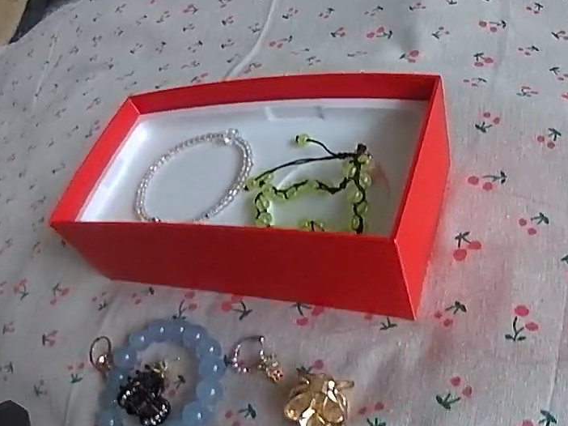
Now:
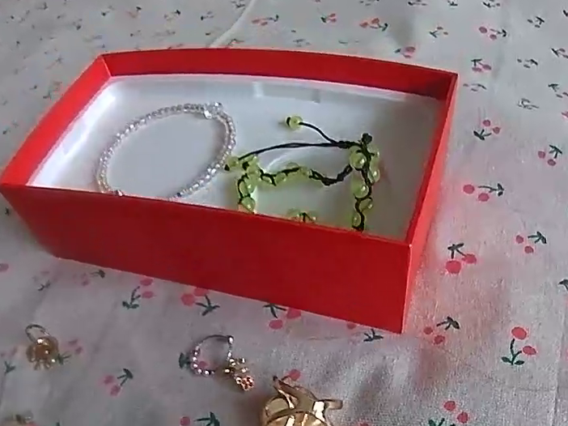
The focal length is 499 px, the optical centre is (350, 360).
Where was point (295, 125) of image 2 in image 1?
[303, 142]
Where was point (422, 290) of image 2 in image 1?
[432, 279]
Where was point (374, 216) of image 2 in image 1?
[372, 217]
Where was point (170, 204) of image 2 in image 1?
[198, 226]
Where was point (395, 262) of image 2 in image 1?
[387, 256]
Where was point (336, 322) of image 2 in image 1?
[356, 315]
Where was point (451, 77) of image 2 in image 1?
[435, 79]
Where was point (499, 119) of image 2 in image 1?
[500, 109]
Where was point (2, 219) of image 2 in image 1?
[60, 250]
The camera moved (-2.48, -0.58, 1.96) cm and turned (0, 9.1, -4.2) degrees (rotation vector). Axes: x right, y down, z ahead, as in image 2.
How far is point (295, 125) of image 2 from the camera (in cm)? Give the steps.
Match in image 1: (303, 142)
Lens distortion: too large to triangulate
Estimated depth ≈ 18.8 cm
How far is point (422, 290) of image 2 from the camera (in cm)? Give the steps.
Match in image 1: (432, 279)
Lens distortion: small
Without the rotation = (432, 279) rotated by (0, -9.1, 4.2) degrees = (358, 283)
Disparity in x = 358 - 422 = -64 px
Pixels from centre = 358 - 350 = 8 px
Depth = (focal length · move right - pixels from centre · move ahead) / disparity = (499 · (-2.48) - 8 · 1.96) / (-64) = (-1237.52 - 15.68) / (-64) = -1253.2 / (-64) = 19.6 cm
